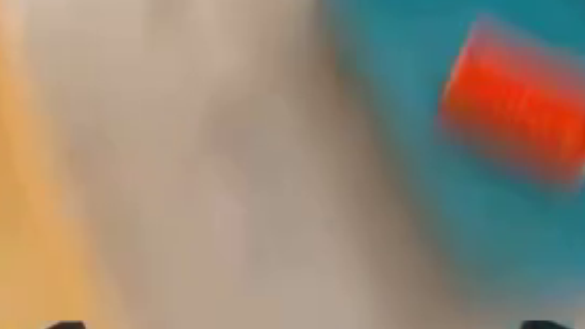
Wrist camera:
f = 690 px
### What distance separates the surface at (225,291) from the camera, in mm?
263 mm from the camera.

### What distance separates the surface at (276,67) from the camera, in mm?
307 mm from the camera.

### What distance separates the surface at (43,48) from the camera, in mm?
297 mm from the camera.

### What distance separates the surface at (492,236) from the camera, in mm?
248 mm from the camera.

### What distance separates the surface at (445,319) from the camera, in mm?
271 mm from the camera.

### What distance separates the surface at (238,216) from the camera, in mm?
277 mm from the camera.

